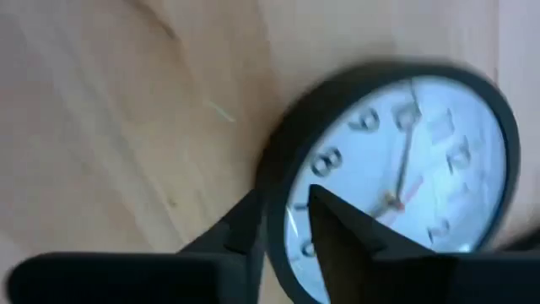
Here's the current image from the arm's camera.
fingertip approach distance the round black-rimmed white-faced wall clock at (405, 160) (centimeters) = 8.6
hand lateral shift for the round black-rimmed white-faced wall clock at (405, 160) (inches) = right by 3.5
